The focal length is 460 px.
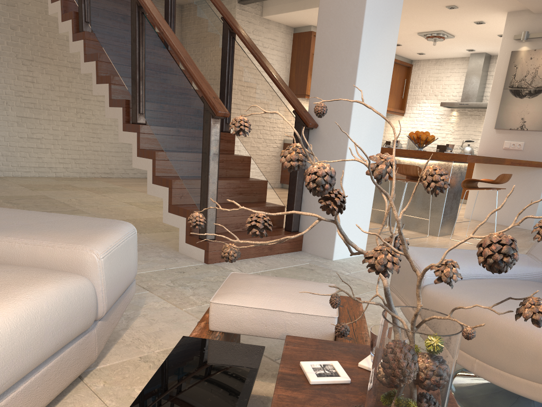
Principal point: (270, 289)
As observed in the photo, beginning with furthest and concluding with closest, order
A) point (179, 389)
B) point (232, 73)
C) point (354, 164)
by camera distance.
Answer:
point (232, 73)
point (354, 164)
point (179, 389)

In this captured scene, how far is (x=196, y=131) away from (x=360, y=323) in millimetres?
2317

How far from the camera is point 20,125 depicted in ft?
23.2

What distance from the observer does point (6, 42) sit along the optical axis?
668cm

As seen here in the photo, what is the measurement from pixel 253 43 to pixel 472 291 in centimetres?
328

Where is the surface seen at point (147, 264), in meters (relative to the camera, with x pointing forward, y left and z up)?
(3.20, 0.85, 0.17)

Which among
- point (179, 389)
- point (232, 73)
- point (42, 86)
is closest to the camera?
point (179, 389)

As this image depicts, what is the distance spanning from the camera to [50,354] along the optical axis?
139 centimetres

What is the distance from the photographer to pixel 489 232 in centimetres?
591

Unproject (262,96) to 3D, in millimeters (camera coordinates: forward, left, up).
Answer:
(3988, 71, 1670)

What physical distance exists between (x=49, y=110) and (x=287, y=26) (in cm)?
427

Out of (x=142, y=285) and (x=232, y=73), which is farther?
(x=232, y=73)

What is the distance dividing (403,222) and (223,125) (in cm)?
250

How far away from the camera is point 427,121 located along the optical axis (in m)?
10.1

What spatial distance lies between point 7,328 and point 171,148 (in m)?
2.66

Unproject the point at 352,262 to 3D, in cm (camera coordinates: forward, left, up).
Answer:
(377, -66, 22)

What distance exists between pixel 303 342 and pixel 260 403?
50cm

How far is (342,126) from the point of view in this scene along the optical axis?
11.5 ft

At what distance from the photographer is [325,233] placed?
379 cm

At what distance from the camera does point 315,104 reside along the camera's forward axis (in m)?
3.66

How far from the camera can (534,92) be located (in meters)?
6.17

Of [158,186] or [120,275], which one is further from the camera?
[158,186]

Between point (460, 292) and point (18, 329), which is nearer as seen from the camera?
point (18, 329)
